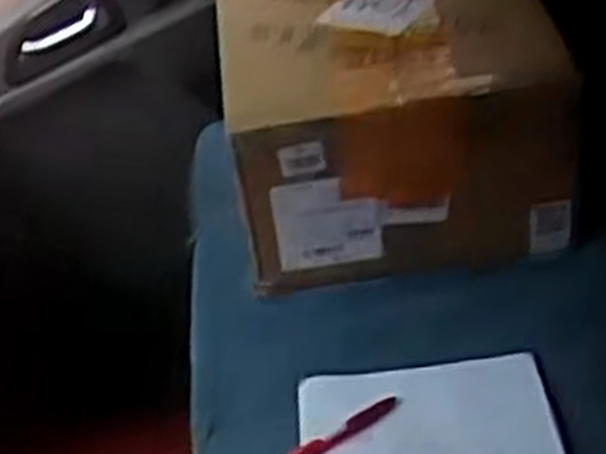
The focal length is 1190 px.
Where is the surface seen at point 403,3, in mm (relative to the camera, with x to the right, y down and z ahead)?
(101, -226, 1206)

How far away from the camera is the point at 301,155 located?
107.5cm

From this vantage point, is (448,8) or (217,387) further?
(448,8)

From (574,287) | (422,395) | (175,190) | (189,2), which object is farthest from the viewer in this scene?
(175,190)

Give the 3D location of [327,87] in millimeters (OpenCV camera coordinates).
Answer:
(23, -130, 1112)

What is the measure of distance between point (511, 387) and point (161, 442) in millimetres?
625

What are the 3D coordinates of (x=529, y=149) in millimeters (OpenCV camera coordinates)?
(209, -71, 1099)

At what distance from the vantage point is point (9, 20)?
55.05 inches

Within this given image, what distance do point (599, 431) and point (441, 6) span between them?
447 millimetres

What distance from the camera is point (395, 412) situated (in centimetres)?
98.9

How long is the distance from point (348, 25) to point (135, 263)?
2.096 feet

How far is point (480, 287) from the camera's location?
1114 millimetres

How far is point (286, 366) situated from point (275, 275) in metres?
0.10

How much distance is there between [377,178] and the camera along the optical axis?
110.0cm

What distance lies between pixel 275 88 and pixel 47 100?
427 millimetres

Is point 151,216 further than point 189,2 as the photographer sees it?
Yes

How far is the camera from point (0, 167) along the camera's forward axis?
147.7 cm

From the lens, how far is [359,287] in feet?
3.79

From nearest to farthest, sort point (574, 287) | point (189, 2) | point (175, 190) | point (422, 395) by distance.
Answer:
point (422, 395) < point (574, 287) < point (189, 2) < point (175, 190)

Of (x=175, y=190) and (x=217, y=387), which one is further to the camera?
(x=175, y=190)

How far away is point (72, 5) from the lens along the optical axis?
54.76 inches

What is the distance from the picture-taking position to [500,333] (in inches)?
41.49

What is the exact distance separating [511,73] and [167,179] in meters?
0.66
